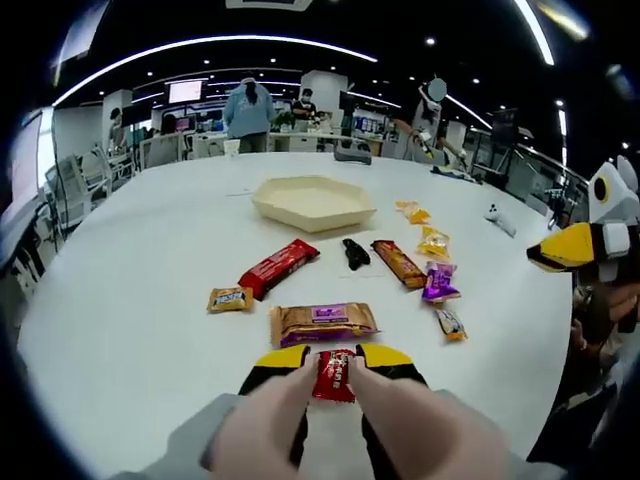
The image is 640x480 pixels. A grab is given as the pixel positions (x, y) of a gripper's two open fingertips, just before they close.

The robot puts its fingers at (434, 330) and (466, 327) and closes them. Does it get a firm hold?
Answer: Yes

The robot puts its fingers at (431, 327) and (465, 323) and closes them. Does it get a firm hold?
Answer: Yes

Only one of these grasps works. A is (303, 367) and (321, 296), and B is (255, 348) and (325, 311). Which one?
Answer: A

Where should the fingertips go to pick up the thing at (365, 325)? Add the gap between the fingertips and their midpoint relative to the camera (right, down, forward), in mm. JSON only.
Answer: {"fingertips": [[313, 361], [329, 298]], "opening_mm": 66, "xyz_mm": [-4, 65, 163]}

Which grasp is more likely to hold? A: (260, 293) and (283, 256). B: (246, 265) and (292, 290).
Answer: B

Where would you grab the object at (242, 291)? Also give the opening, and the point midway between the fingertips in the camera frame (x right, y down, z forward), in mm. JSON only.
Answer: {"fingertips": [[262, 257], [286, 292]], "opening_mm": 63, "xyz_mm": [-56, 28, 213]}

